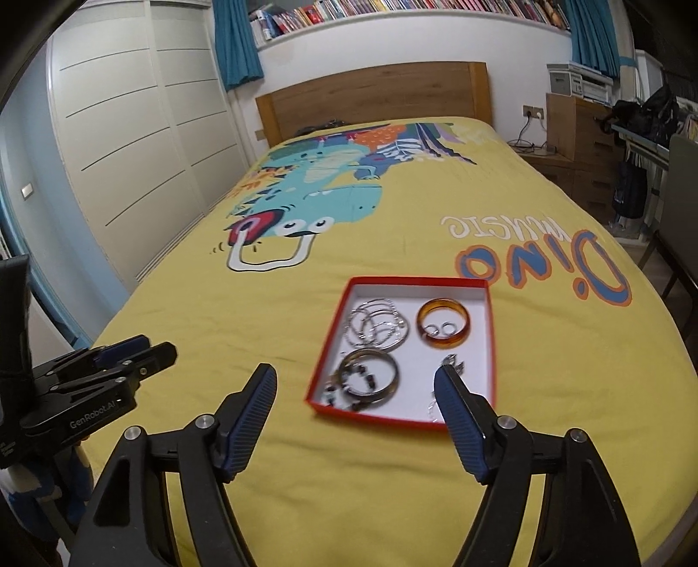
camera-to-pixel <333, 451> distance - 0.26 m
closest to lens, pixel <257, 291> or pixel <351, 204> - pixel <257, 291>
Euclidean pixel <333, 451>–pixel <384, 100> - 1.81 m
